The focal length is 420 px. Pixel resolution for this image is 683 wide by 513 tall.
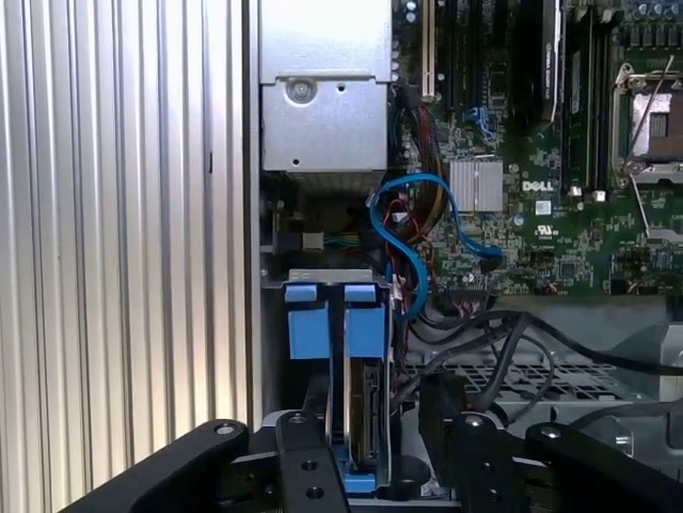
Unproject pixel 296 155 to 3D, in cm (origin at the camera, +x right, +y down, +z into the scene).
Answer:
(-2.2, -5.3, 21.2)

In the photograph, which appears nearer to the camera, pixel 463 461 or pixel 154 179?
pixel 463 461

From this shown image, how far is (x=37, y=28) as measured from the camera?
37.1cm

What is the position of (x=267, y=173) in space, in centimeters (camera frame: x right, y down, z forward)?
(-3.8, -4.6, 22.0)

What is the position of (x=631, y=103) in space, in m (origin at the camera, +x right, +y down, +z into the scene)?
(0.244, -0.133, 0.350)

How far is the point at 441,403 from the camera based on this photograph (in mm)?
129

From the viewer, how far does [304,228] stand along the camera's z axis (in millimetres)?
308

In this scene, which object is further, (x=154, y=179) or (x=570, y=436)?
(x=154, y=179)

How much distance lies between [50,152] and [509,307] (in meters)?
0.432

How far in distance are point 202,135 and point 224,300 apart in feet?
0.491

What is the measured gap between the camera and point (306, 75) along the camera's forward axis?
0.207 m

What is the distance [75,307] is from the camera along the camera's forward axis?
380 mm

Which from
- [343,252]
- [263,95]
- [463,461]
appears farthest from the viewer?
[343,252]

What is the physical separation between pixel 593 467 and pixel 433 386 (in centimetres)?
5.6

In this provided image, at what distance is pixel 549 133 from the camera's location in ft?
1.156

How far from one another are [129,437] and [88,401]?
0.051 metres

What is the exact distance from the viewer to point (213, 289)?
382mm

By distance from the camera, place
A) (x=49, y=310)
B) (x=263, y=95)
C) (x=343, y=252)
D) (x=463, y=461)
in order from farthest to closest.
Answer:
(x=49, y=310), (x=343, y=252), (x=263, y=95), (x=463, y=461)

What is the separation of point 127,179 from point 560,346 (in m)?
0.413

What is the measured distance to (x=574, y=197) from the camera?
35.6cm

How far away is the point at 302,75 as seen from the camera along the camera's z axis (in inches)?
8.14

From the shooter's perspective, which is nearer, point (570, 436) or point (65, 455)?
point (570, 436)

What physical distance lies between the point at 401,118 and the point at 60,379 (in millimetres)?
378
